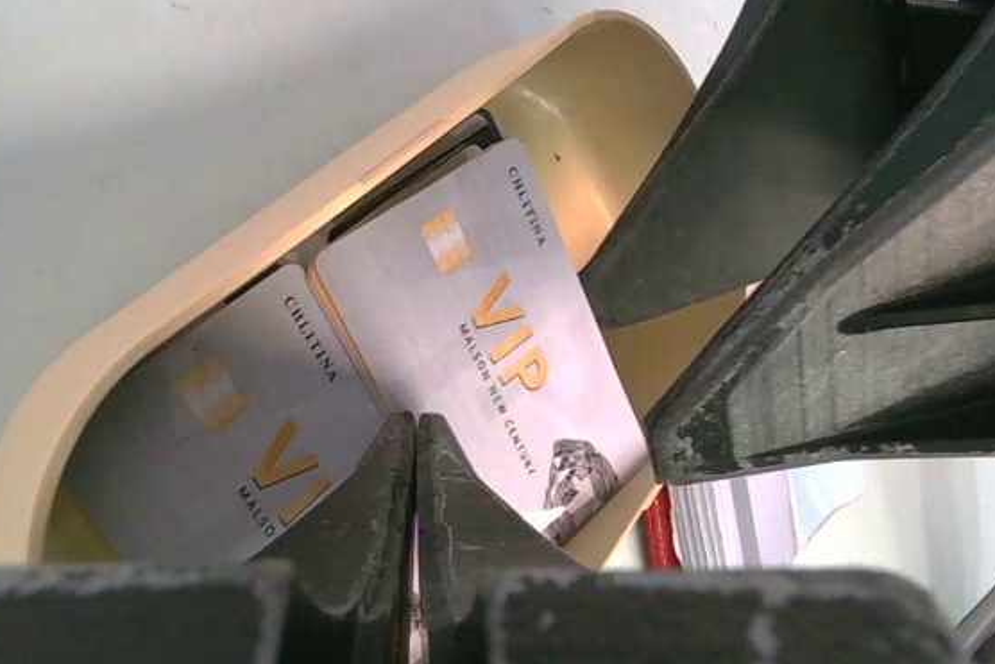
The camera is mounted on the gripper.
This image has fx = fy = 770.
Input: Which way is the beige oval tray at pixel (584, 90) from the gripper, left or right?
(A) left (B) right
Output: B
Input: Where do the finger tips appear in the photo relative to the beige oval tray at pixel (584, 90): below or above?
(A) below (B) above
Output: A
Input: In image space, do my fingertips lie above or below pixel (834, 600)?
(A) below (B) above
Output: B
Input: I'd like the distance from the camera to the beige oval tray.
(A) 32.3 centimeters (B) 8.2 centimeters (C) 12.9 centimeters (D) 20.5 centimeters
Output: D
